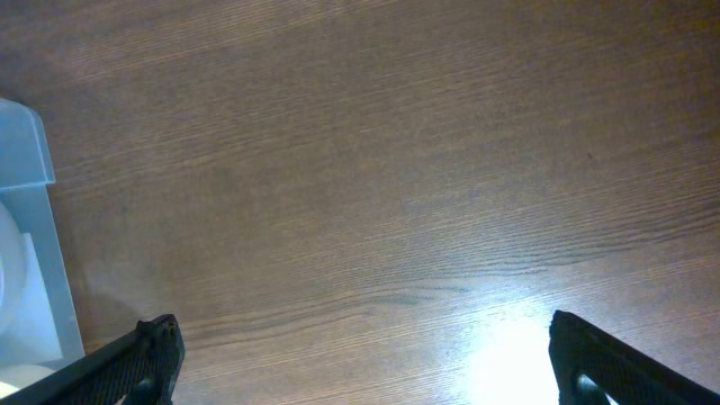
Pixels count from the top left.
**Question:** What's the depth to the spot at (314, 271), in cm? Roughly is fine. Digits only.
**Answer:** 34

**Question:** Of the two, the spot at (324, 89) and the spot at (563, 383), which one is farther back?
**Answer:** spot at (324, 89)

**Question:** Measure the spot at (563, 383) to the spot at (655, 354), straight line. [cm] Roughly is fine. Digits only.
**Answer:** 37

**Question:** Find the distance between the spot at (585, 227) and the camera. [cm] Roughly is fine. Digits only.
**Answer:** 34

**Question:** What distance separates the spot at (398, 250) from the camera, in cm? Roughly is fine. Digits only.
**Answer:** 34

